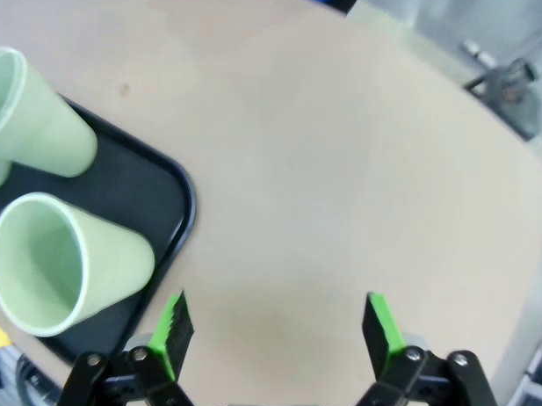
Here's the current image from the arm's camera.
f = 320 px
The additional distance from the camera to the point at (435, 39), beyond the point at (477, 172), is 1.101 m.
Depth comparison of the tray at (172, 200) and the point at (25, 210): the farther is the tray at (172, 200).
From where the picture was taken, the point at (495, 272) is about 0.332 m away.
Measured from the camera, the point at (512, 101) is 0.957 m away.
